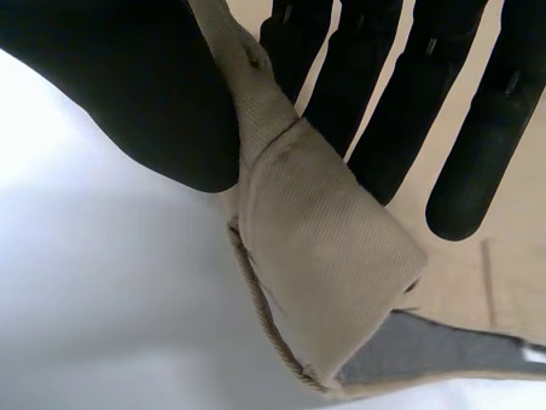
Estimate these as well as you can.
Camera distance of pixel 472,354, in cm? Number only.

32.8

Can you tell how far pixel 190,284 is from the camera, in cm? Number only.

29.2

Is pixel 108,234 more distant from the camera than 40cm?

No

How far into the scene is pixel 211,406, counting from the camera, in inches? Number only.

10.8

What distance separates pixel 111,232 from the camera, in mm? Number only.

288

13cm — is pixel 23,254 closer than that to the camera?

No

